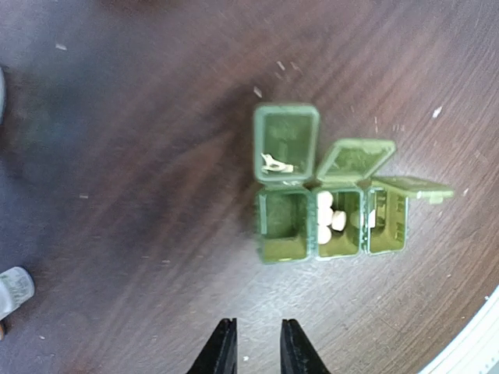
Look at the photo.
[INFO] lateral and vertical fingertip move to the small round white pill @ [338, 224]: 0.05 meters to the right; 0.01 meters up
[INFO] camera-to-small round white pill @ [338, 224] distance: 0.15 meters
